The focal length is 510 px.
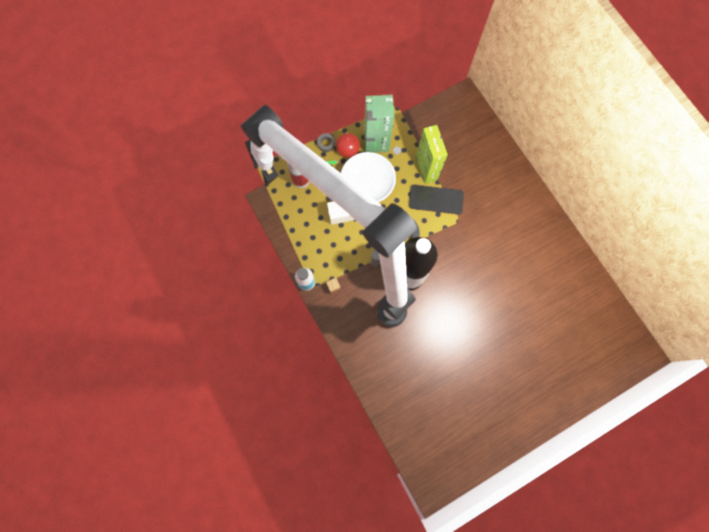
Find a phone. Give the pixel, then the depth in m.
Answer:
[436,199], 1.494 m

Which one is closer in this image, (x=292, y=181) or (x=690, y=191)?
(x=690, y=191)

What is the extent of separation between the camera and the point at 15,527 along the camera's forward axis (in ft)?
6.526

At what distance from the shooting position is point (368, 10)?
2.546 meters

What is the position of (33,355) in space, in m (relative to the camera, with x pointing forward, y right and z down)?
(2.144, -1.340, 0.375)

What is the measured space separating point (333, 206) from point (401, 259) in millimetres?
553

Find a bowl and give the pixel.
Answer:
[370, 175]

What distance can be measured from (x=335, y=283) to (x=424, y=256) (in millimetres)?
328

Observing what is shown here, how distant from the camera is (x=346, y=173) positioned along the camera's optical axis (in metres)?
1.497

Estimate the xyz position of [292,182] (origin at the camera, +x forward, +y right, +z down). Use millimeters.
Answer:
(1495, -179, -244)

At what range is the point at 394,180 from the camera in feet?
4.844

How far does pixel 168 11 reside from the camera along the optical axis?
254.3cm

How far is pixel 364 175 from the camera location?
1.517m

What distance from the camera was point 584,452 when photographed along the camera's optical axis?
2.057 m

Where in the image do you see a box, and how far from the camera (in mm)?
(378, 123), 1372 mm

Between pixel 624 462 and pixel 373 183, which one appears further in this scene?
pixel 624 462

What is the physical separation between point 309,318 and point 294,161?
1.271 m

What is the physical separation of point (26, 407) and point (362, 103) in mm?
1952

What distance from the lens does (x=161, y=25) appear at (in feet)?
8.281
